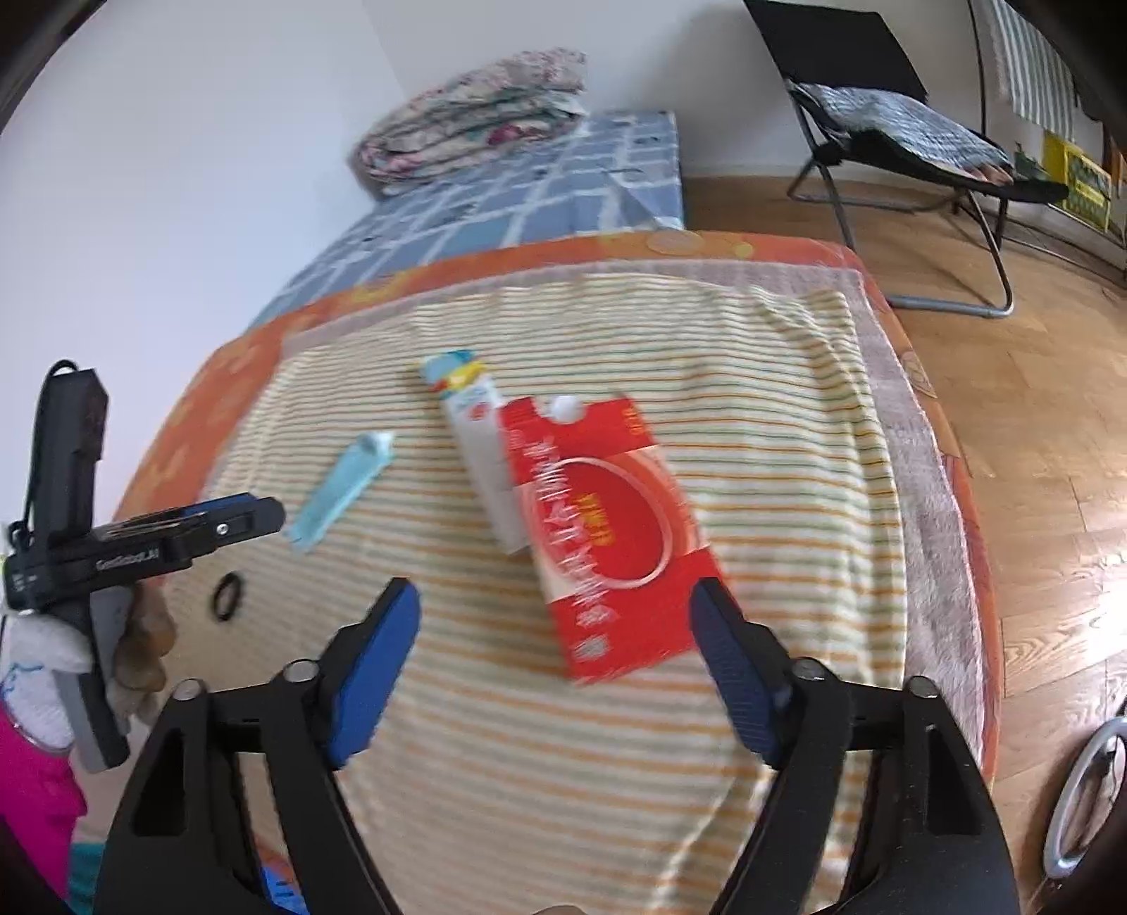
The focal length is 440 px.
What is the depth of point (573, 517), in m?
0.20
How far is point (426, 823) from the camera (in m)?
0.15
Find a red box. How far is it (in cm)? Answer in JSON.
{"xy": [620, 554], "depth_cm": 18.4}
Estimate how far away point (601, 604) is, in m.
0.17
